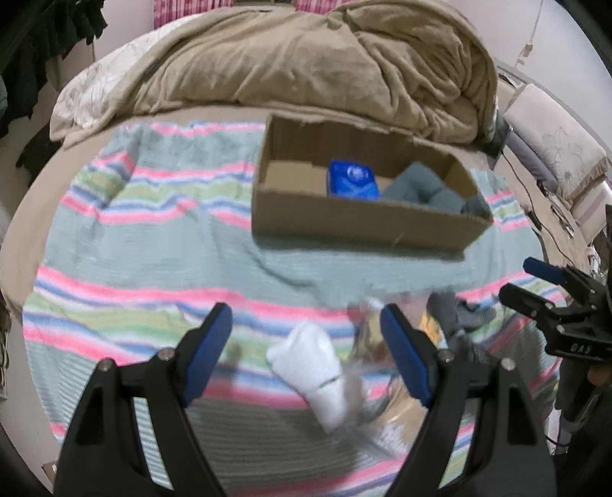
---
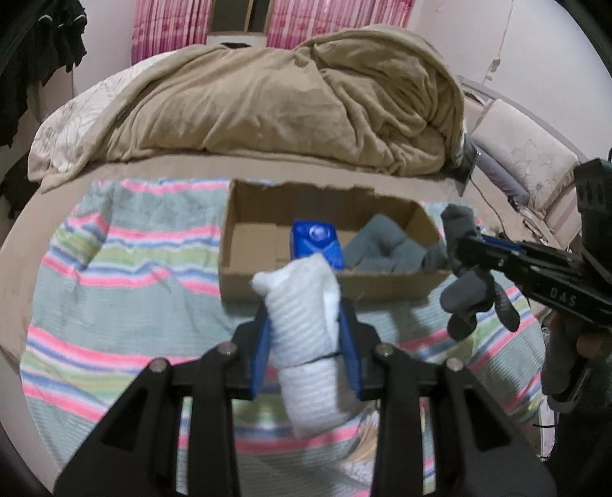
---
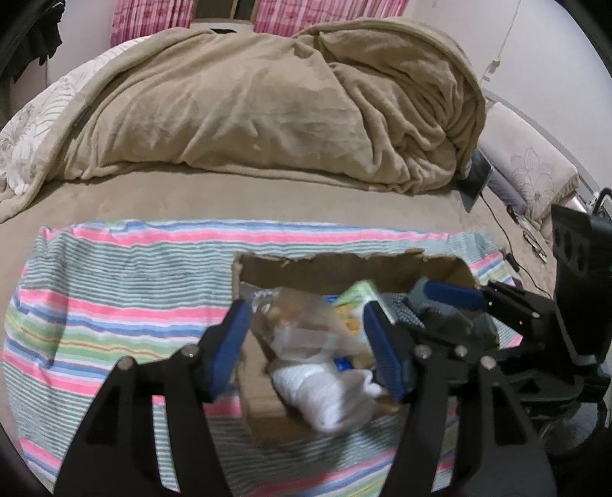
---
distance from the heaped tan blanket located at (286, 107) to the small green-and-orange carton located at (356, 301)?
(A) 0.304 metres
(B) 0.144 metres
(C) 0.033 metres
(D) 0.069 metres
A
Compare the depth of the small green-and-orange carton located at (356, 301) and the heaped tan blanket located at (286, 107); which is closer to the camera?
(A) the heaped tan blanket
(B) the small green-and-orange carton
B
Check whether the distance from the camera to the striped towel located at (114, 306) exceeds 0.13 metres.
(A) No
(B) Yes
B
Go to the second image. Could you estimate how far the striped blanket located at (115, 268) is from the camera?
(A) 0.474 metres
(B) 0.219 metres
B
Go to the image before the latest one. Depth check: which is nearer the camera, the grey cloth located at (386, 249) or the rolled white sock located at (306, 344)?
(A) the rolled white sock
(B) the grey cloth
A
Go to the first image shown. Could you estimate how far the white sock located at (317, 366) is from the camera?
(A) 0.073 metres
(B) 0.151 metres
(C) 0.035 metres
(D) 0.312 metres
B
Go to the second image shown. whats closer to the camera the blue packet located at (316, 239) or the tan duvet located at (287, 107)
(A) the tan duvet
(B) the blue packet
B
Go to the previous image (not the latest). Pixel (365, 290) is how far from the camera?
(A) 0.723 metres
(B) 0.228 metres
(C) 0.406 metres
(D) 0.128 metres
B
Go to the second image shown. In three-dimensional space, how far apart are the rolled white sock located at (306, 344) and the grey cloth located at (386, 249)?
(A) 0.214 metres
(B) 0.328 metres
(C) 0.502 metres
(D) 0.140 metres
A
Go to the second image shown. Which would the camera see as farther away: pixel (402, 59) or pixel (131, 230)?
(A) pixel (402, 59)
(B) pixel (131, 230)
A
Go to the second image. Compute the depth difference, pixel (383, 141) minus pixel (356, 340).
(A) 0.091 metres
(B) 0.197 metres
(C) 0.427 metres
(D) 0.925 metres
C
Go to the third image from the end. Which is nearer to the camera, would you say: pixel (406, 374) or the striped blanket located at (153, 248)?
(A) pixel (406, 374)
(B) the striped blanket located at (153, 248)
A
